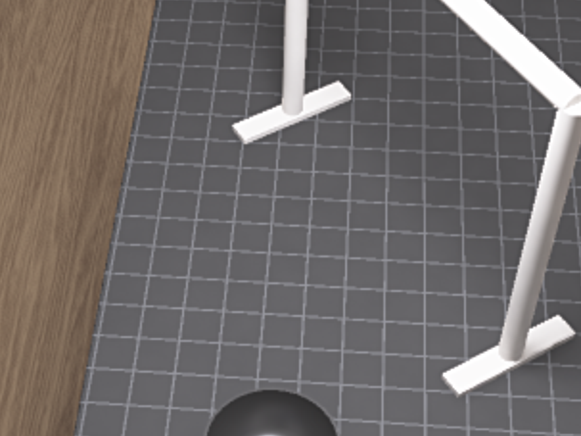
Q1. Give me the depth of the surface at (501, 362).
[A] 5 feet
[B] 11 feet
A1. [A] 5 feet

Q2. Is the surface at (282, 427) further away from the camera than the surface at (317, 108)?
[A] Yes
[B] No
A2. [B] No

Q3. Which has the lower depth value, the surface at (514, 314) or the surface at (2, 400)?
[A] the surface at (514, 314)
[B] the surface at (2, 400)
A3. [A] the surface at (514, 314)

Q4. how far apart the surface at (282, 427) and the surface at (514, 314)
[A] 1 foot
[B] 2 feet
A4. [A] 1 foot

